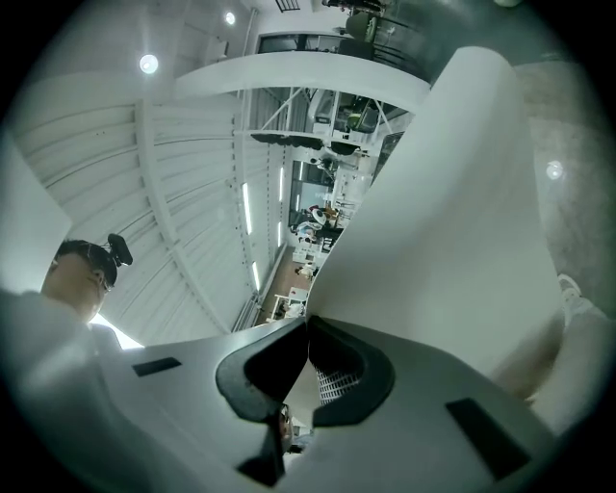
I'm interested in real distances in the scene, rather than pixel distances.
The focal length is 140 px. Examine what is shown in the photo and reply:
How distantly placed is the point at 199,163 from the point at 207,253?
160.7 cm

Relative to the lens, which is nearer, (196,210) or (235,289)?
(196,210)

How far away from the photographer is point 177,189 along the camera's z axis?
5.084 ft

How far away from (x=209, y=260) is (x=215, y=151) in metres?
2.01

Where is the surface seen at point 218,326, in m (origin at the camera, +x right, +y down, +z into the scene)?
(-2.213, 1.999, 3.038)

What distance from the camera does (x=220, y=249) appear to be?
2812 mm

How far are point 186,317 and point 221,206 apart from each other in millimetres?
2211

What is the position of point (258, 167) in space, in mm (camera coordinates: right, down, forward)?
(-1270, -2079, 3384)

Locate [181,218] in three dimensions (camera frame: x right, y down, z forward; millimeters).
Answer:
(-1882, -434, 1748)

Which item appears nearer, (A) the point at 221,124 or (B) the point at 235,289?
(A) the point at 221,124

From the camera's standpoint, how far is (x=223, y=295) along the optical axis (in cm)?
314.8

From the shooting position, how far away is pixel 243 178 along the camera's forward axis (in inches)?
107.42

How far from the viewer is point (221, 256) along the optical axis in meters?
2.88

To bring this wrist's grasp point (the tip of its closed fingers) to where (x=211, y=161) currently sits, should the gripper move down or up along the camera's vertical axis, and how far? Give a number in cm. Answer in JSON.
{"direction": "up", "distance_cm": 149.9}

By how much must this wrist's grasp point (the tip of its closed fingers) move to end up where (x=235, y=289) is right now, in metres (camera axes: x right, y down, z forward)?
(-1.951, 1.096, 3.523)

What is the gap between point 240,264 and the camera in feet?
12.00

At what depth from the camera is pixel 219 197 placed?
244.5 centimetres

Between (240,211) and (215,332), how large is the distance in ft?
9.93

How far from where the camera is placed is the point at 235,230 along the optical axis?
3.18m

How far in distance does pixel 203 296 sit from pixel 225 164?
8.251ft

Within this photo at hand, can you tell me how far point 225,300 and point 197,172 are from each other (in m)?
2.92

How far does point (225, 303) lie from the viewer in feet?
10.69

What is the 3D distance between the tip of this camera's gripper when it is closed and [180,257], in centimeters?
258.8
